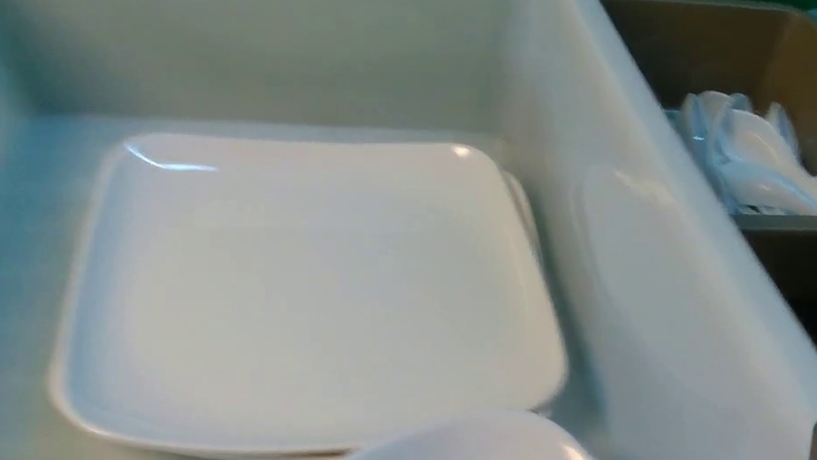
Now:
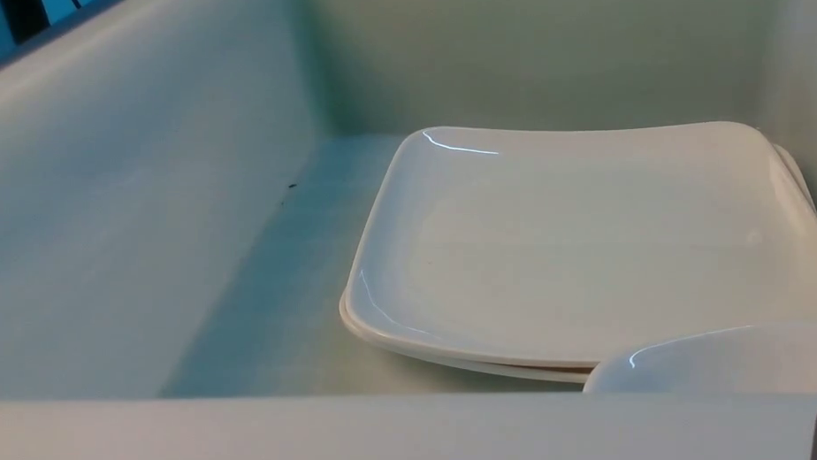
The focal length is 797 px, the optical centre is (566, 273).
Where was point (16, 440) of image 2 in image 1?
out of view
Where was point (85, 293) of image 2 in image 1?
out of view
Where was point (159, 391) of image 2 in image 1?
out of view
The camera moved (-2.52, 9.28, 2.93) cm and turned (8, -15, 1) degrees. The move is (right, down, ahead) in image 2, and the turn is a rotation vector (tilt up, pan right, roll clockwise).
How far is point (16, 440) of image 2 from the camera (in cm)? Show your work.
In image 1: out of view, so can't triangulate
Depth: about 13.9 cm
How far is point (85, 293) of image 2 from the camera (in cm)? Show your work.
In image 1: out of view, so can't triangulate
Depth: about 32.3 cm
